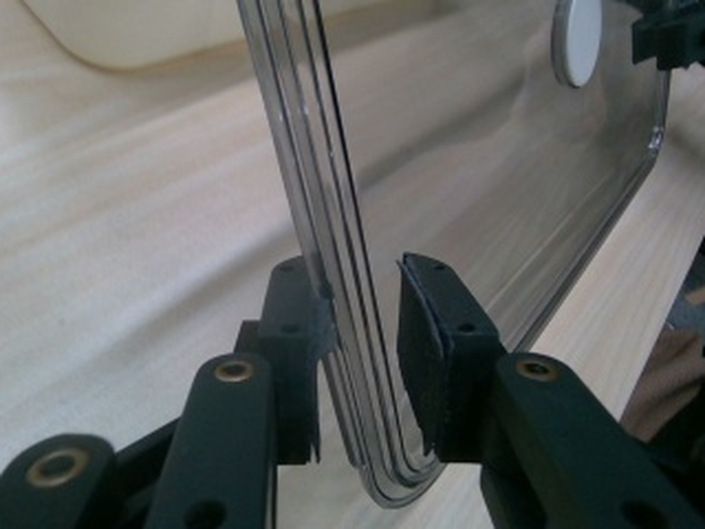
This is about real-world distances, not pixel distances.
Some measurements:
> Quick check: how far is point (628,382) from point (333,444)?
Roughly 142 millimeters.
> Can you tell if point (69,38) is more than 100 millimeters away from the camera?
yes
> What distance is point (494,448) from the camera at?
77 millimeters, roughly.
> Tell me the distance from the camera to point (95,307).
Somewhere near 149 millimeters.
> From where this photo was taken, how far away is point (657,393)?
Roughly 309 millimeters from the viewpoint.
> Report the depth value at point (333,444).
I'd say 157 millimeters.
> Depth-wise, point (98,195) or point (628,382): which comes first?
Point (98,195) is nearer.
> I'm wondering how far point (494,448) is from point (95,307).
About 128 millimeters apart.
